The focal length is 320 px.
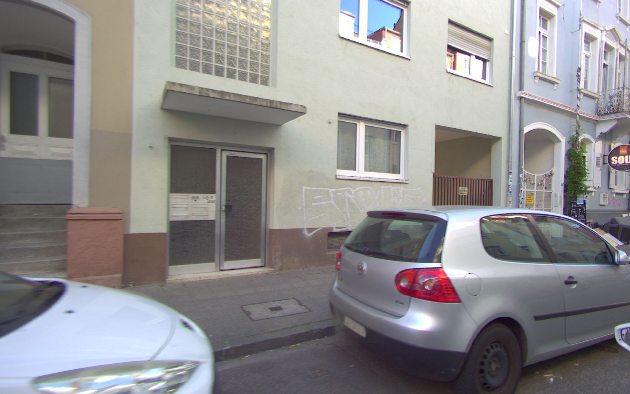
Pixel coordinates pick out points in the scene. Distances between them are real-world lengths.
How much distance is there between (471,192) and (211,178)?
8.44m

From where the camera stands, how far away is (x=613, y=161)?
492 inches

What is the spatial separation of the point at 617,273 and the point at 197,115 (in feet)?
18.9

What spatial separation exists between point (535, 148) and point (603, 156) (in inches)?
133

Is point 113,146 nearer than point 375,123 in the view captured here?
Yes

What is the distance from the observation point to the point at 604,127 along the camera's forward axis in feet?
40.1

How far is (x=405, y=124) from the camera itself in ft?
24.9

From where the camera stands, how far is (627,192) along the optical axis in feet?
46.9

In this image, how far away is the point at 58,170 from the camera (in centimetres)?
545

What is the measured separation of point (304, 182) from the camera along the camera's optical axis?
6.20 m

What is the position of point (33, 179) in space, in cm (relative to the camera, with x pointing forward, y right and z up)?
(527, -462, 31)

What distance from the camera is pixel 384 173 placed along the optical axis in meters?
7.39

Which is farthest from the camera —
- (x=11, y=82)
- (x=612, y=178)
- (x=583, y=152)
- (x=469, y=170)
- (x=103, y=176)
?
(x=612, y=178)

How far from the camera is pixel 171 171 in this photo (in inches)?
206

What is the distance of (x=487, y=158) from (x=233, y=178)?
802 centimetres

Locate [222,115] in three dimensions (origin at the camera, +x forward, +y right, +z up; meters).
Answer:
(5.43, -1.60, 1.36)

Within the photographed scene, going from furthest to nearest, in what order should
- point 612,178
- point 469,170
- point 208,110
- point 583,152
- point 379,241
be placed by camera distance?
point 612,178 → point 583,152 → point 469,170 → point 208,110 → point 379,241

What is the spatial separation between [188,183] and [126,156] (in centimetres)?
97

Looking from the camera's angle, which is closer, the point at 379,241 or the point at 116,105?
the point at 379,241

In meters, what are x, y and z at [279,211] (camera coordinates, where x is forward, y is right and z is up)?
(5.96, -0.70, -0.22)

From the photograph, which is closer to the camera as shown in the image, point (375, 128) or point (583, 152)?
point (375, 128)

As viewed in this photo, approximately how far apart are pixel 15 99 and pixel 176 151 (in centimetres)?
351

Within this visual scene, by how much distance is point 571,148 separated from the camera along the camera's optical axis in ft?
36.9
